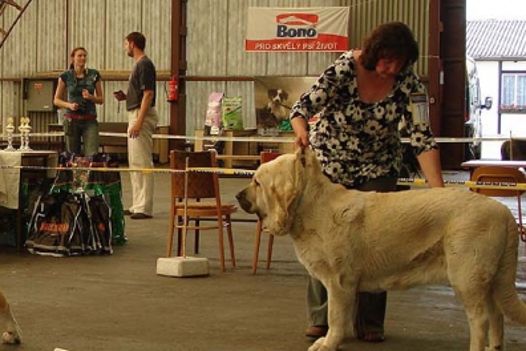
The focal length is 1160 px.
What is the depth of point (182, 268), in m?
8.031
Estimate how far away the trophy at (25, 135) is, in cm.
1005.5
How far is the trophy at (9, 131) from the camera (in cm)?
1006.2
